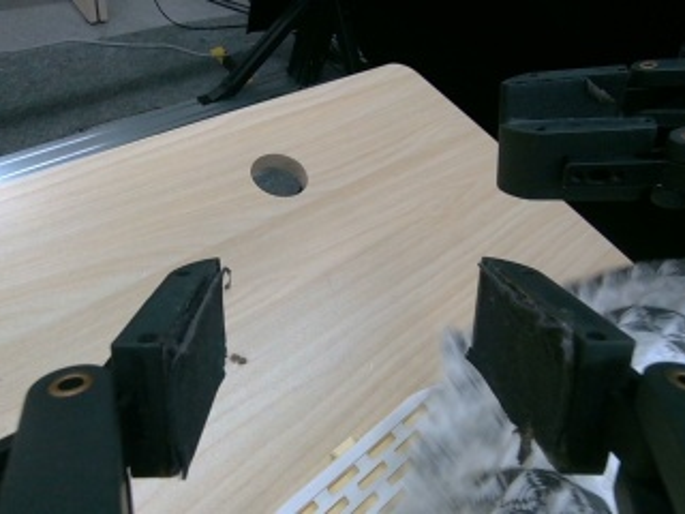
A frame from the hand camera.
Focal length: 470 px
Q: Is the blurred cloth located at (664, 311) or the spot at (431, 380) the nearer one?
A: The blurred cloth located at (664, 311)
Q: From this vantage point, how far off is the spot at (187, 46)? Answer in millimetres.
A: 1458 millimetres
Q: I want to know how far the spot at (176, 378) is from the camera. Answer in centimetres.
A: 7.1 centimetres
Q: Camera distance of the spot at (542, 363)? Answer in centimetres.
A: 7.7 centimetres
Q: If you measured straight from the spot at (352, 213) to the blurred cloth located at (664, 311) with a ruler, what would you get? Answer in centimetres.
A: 27.3 centimetres
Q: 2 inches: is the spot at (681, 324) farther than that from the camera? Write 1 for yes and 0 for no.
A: 1
